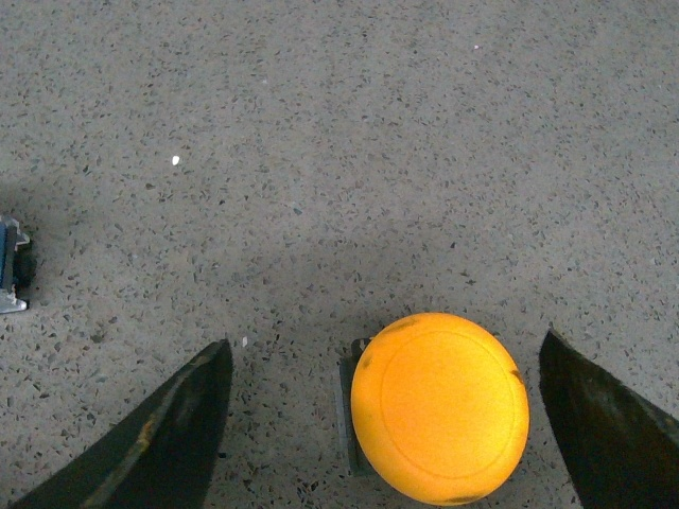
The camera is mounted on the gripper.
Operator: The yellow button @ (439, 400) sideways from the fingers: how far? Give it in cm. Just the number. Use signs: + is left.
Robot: -1.2
